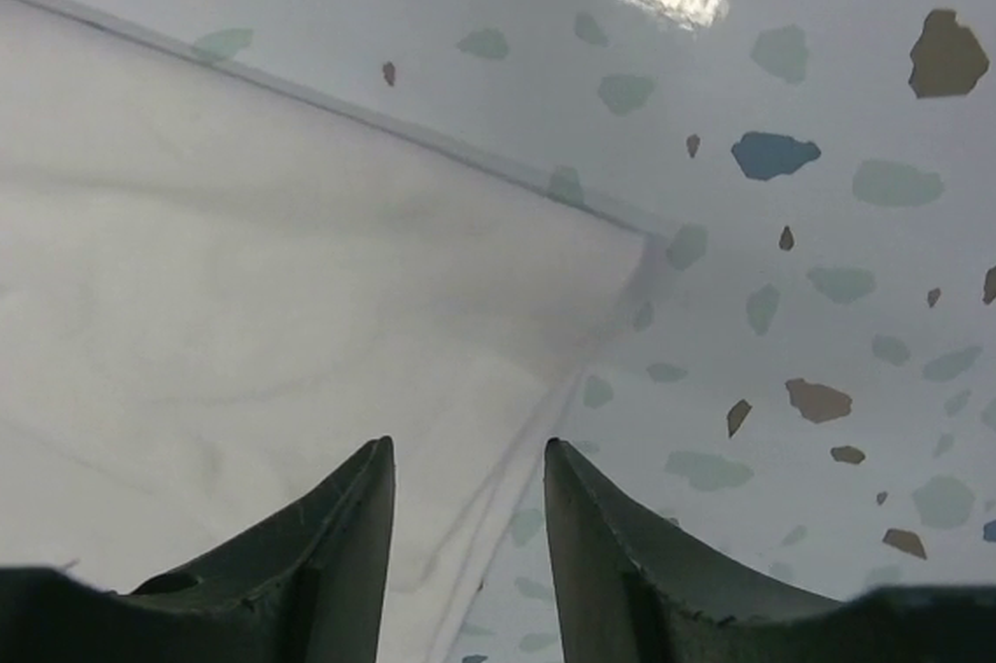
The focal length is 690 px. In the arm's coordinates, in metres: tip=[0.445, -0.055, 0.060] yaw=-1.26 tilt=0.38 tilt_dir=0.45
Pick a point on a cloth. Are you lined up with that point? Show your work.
Cloth: pixel (186, 286)
Spot straight below the gripper: (480, 347)
Error right in the picture ≈ -0.081 m
Error up in the picture ≈ 0.017 m
Picture right, in the arm's axes = (cos(yaw), sin(yaw)) = (cos(-1.26), sin(-1.26)) = (0.306, -0.952)
Picture up, in the arm's axes = (-sin(yaw), cos(yaw)) = (0.952, 0.306)
Move = error right · picture right + error up · picture up = -0.081 · (0.306, -0.952) + 0.017 · (0.952, 0.306) = (-0.009, 0.082) m
Target = tip + move = (0.445, -0.055) + (-0.009, 0.082) = (0.436, 0.027) m
Distance to move = √((-0.009)² + 0.082²) = 0.082 m
Lined up (within 0.02 m)? 0.082 ≥ 0.02, so no
